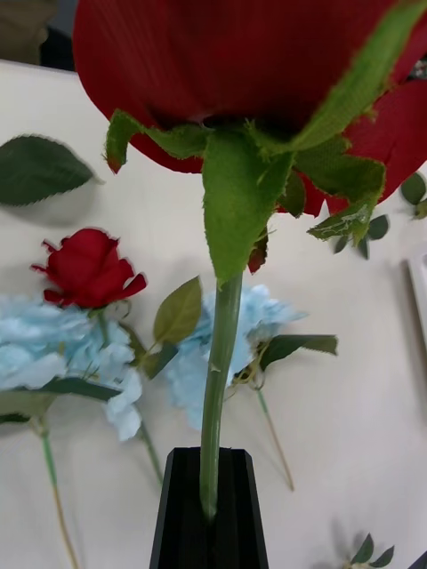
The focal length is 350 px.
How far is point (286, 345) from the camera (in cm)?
37.7
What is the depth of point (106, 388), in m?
0.244
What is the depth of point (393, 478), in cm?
54.7
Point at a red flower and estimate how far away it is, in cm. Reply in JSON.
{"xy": [86, 268], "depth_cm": 28.1}
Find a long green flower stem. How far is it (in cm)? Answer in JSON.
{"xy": [40, 428], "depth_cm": 31.3}
